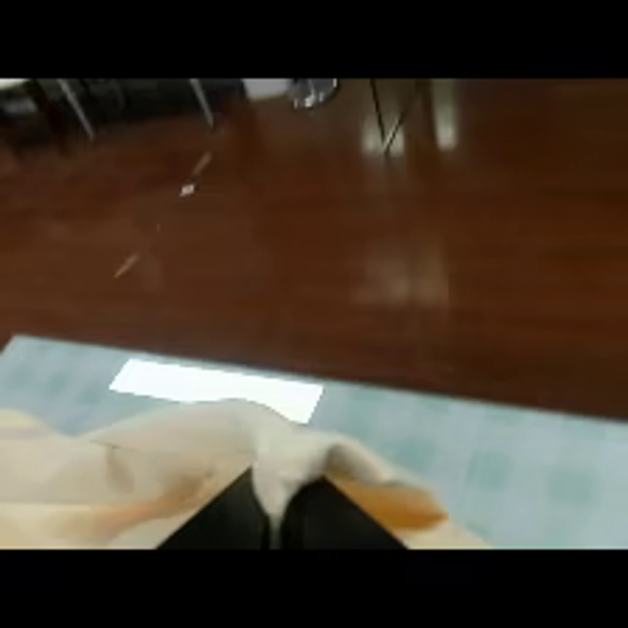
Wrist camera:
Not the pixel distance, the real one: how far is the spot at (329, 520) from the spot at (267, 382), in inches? 25.4 inches
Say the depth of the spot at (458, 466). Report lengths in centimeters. 64.2 centimeters
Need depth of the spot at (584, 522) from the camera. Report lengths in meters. 0.575 meters
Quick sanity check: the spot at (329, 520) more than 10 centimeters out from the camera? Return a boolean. true
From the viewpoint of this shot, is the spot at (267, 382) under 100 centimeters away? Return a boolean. true
